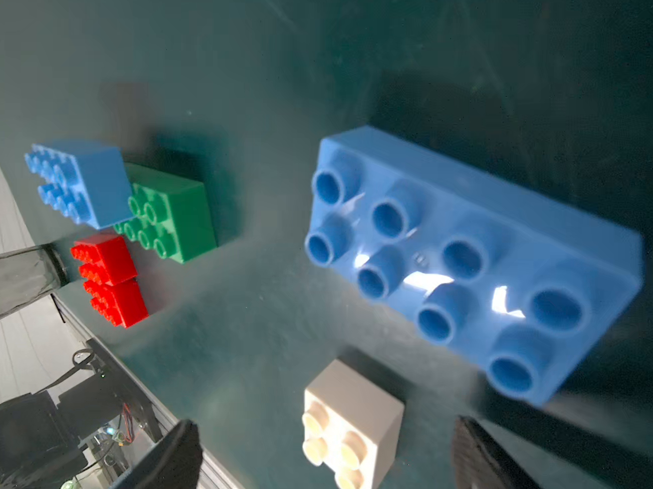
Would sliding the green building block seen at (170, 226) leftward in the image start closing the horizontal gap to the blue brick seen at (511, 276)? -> no
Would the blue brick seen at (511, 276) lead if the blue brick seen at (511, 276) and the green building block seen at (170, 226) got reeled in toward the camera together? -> yes
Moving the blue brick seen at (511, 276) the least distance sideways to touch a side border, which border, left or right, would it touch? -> right
